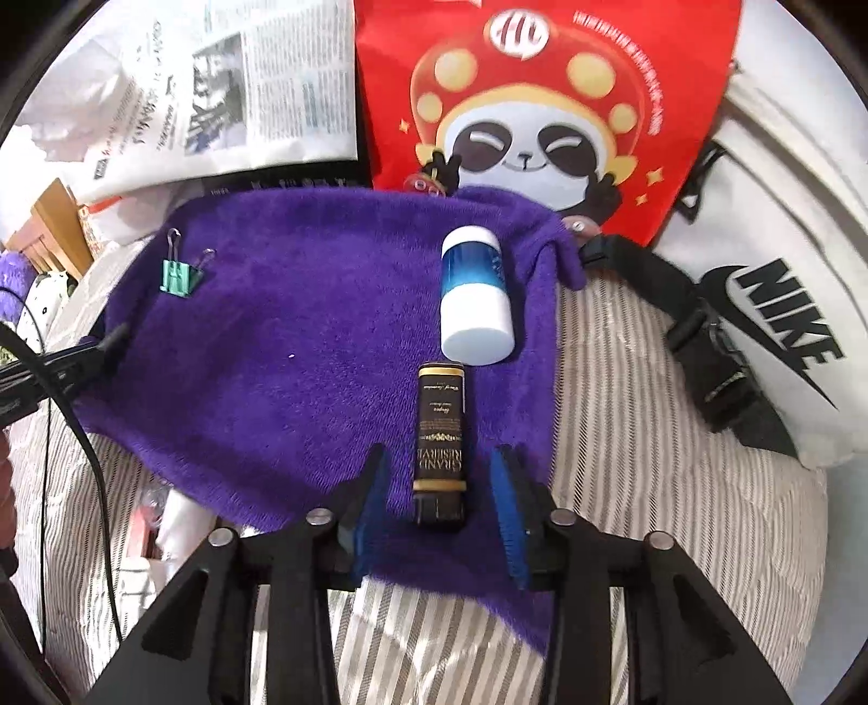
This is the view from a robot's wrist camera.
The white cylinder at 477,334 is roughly 3.3 centimetres across.
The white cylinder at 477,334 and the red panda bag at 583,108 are 15.4 centimetres apart.
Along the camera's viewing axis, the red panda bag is 14.0 centimetres out.
